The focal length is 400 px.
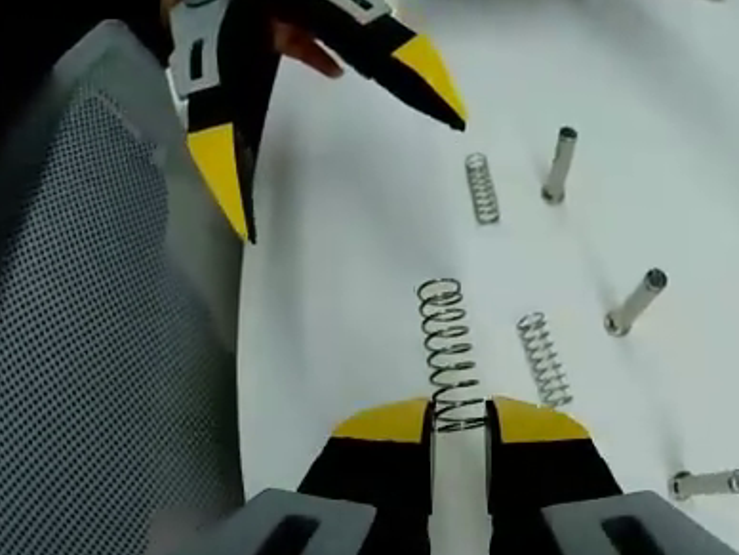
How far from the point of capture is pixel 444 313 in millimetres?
226

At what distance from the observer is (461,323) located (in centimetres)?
22.1

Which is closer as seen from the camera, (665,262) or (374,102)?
(665,262)

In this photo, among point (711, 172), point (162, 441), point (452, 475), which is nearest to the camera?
point (452, 475)

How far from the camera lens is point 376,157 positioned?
29.4 centimetres

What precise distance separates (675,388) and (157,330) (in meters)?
0.309

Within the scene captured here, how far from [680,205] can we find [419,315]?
20.6 cm

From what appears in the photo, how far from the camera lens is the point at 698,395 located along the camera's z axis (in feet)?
0.546

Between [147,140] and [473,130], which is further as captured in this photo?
[473,130]

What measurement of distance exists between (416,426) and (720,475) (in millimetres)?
149

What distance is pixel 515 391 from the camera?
196 millimetres

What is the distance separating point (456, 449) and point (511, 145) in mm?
216

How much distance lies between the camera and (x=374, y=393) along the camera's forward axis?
21.2cm

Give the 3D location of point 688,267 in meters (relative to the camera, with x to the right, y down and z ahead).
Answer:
(0.205, 0.000, 0.203)

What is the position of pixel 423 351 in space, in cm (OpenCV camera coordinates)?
(2.9, 4.1, 21.8)

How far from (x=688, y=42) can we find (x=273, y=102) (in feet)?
1.657

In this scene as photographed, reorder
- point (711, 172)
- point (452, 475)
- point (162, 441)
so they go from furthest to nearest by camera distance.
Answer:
point (711, 172)
point (162, 441)
point (452, 475)

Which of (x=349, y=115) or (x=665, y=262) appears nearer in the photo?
(x=665, y=262)

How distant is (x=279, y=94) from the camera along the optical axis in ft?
1.193

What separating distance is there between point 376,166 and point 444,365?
0.509ft

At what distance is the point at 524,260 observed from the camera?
9.13 inches

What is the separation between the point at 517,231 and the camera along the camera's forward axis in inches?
9.51

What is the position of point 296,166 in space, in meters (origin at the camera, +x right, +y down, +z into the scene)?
(-0.059, -0.085, 0.306)
